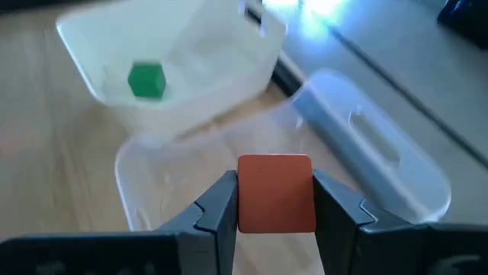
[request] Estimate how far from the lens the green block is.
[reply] 10.9 inches
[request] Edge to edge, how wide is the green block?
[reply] 1.6 inches
